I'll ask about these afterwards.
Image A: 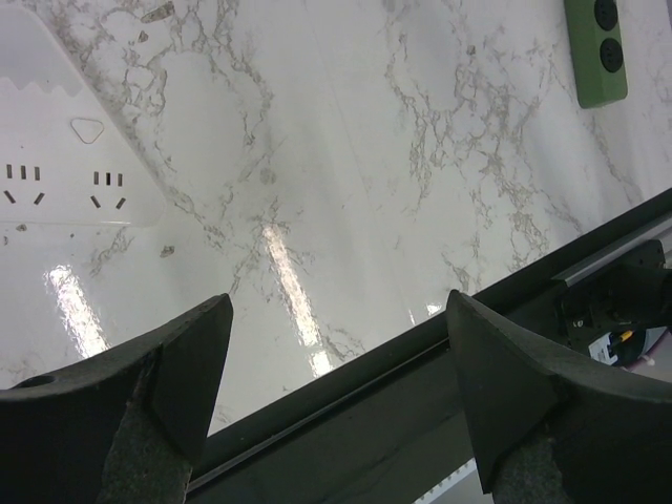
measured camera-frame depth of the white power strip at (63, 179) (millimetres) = 235
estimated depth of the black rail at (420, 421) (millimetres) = 377
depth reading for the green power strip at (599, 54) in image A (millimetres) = 439
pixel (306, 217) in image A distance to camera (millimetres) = 334
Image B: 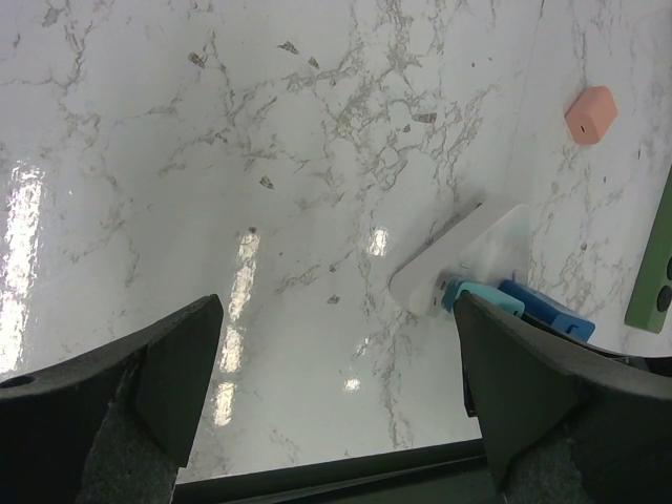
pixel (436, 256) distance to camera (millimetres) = 335
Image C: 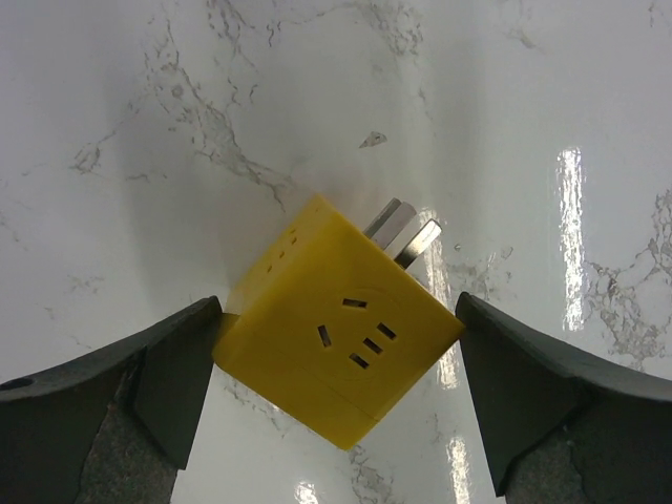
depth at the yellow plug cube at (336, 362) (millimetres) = 126
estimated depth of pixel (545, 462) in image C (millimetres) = 85
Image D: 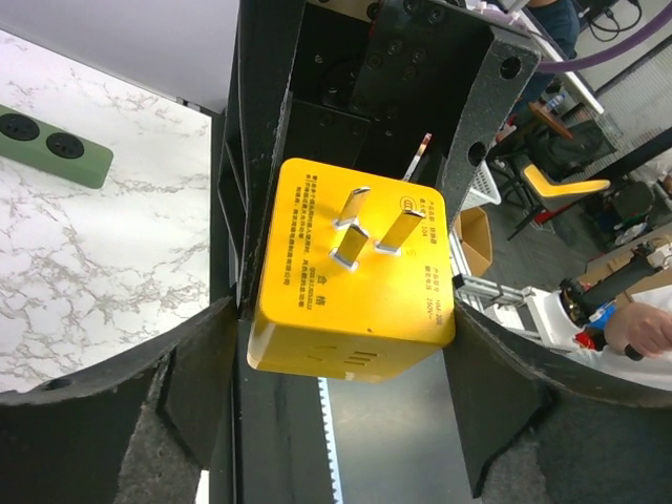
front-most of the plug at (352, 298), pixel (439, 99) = plug at (352, 298)
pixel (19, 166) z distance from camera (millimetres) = 451
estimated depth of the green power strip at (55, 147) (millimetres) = 457
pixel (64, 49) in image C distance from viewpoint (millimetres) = 144
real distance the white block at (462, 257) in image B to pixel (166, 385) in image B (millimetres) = 267
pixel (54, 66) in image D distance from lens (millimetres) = 544
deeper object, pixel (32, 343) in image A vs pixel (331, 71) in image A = pixel (331, 71) in image A
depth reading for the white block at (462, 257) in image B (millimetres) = 329
